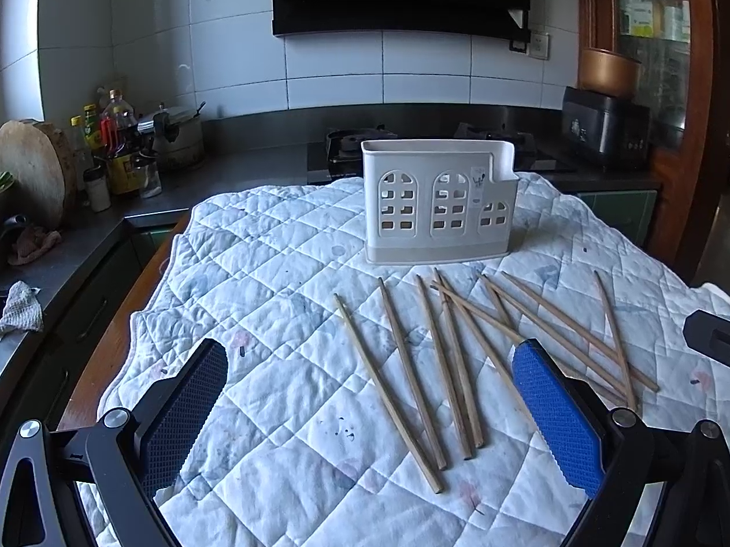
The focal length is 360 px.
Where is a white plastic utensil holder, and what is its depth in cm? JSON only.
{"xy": [437, 209], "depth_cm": 41.2}
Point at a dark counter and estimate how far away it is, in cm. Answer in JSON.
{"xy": [76, 237], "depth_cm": 58.9}
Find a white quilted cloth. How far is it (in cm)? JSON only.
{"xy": [309, 502], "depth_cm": 18.4}
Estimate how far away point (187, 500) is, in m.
0.173
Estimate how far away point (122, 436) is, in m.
0.056
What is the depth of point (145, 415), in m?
0.065
